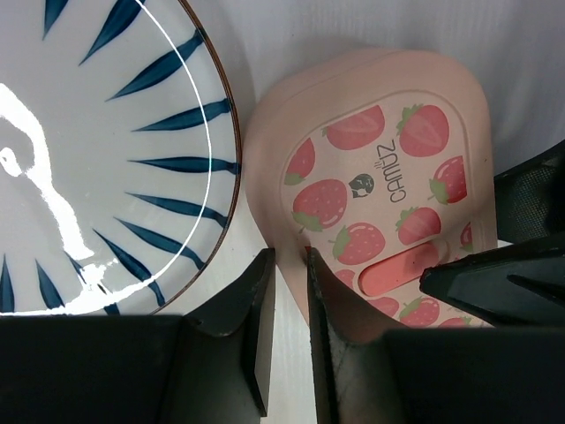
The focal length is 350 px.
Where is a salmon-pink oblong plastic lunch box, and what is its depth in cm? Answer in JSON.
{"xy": [367, 152], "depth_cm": 13.2}
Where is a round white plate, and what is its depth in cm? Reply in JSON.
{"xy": [120, 154], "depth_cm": 15.3}
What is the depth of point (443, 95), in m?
0.127
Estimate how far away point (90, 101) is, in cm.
14.0
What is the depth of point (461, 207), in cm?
15.3
